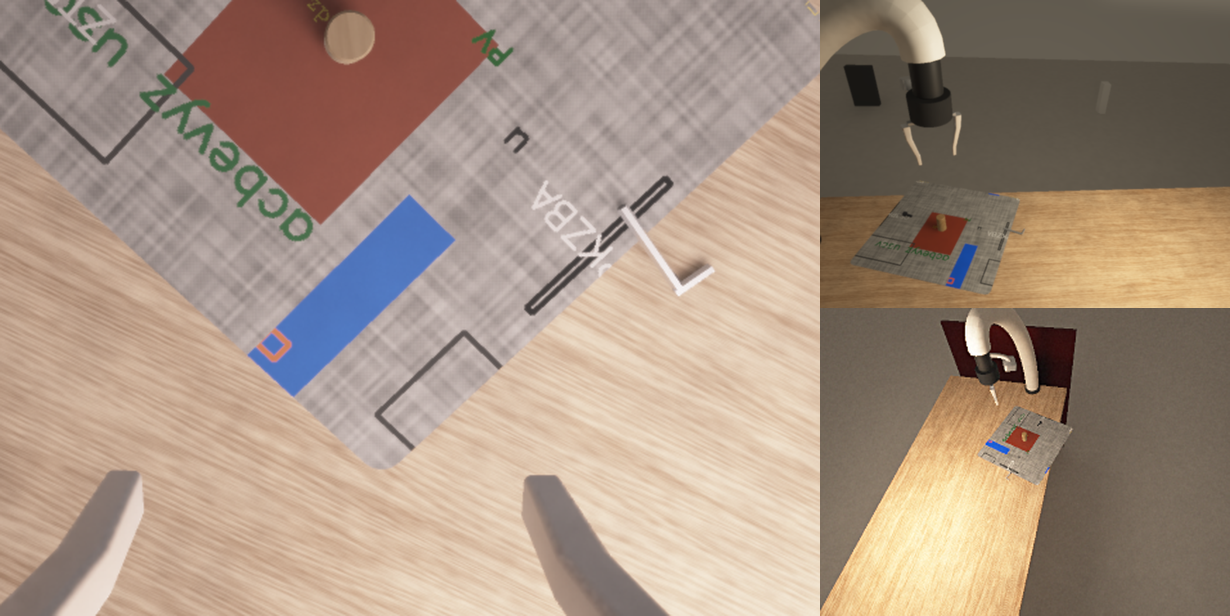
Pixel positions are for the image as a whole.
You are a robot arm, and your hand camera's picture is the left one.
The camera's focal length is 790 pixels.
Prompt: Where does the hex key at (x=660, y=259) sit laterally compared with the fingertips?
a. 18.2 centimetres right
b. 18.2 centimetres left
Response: a. 18.2 centimetres right

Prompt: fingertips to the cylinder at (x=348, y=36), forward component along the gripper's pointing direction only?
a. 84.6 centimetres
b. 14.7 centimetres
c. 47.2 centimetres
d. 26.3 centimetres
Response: d. 26.3 centimetres

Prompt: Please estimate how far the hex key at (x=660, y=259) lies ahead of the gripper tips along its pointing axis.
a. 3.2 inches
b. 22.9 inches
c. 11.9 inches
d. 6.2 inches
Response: c. 11.9 inches

